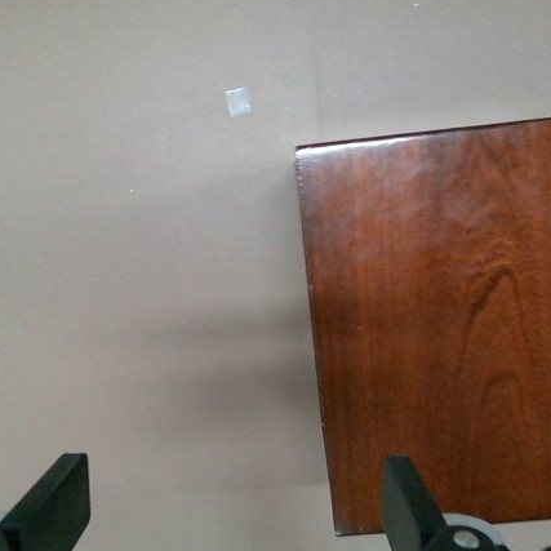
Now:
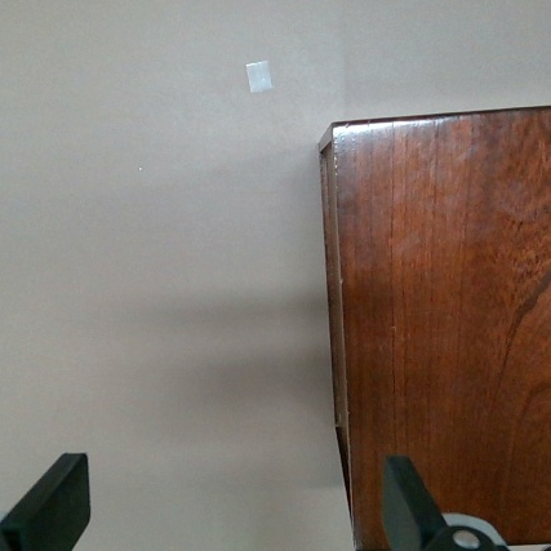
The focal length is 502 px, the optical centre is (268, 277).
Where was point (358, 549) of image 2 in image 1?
[338, 534]
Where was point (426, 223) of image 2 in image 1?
[384, 233]
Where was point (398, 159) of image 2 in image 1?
[355, 176]
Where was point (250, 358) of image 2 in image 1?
[240, 363]
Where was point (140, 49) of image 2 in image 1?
[127, 81]
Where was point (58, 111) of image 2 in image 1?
[54, 140]
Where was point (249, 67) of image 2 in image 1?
[228, 94]
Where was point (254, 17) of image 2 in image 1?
[232, 48]
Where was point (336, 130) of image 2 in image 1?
[299, 153]
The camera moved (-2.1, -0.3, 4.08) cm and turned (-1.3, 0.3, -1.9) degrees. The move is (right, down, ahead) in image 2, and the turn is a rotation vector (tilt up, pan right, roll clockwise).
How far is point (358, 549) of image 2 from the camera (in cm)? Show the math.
In image 1: (338, 534)
Lens distortion: small
Without the rotation = (338, 534) rotated by (1.3, -0.3, 1.9) degrees = (326, 522)
Shift in x = 326 - 358 = -32 px
Pixels from centre = 326 - 268 = 58 px
Depth = (focal length * move right - pixels from centre * move ahead) / shift = (502 * (-2.1) - 58 * 4.08) / (-32) = (-1054.2 - 236.64) / (-32) = -1290.84 / (-32) = 40.3 cm
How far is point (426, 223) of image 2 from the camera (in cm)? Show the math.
In image 1: (384, 233)
Lens distortion: small
Without the rotation = (384, 233) rotated by (1.3, -0.3, 1.9) degrees = (383, 225)
Shift in x = 383 - 426 = -43 px
Pixels from centre = 383 - 268 = 115 px
Depth = (focal length * move right - pixels from centre * move ahead) / shift = (502 * (-2.1) - 115 * 4.08) / (-43) = (-1054.2 - 469.2) / (-43) = -1523.4 / (-43) = 35.4 cm
